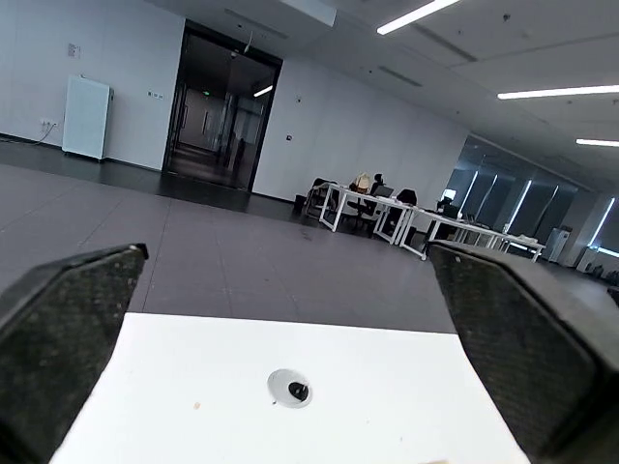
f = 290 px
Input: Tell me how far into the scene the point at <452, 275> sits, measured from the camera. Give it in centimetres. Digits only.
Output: 8
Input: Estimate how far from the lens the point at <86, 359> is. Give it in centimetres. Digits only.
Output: 7
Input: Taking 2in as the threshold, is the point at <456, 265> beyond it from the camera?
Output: yes
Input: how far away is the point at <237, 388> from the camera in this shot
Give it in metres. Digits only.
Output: 0.34
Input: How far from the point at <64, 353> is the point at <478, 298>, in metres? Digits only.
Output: 0.09
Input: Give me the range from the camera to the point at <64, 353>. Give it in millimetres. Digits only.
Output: 62
